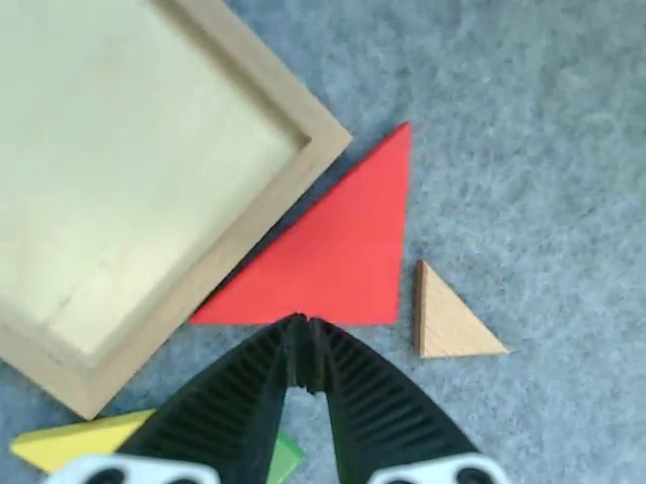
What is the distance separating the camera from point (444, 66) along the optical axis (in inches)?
6.35

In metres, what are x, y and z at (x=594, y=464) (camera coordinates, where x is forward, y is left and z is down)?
(0.190, -0.108, 0.093)

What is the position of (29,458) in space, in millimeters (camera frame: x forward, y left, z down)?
(141, 95, 67)

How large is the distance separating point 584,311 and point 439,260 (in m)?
0.066

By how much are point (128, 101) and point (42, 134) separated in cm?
2.7

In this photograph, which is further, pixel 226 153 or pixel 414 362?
pixel 414 362

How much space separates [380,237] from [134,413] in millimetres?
102

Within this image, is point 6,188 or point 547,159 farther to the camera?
point 547,159

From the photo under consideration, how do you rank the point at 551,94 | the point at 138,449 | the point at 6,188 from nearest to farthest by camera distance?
the point at 138,449 < the point at 6,188 < the point at 551,94

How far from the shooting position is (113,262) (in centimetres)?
14.7

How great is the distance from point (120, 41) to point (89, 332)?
92 mm

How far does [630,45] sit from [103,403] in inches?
9.12

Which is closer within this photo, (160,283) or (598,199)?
(160,283)

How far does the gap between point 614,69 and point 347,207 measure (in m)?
0.117

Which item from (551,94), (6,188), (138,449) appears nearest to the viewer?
(138,449)

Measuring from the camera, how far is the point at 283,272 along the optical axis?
15.7 centimetres

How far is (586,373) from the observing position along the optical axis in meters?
0.186

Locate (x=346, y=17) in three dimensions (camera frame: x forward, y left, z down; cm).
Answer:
(15.3, -0.4, -7.5)

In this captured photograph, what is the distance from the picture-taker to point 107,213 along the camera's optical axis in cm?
14.4

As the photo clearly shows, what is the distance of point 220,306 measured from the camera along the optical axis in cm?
15.3

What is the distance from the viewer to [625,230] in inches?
7.17

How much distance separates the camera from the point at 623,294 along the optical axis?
7.29 inches

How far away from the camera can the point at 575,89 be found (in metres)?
0.172
